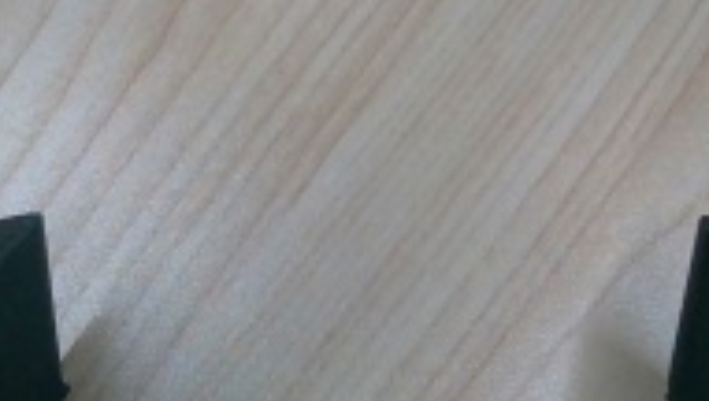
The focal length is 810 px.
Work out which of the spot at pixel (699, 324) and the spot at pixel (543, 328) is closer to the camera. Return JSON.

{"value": "spot at pixel (699, 324)"}

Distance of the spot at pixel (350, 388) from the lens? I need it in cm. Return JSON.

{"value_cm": 10.2}

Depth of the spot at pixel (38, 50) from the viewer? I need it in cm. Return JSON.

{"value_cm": 12.6}

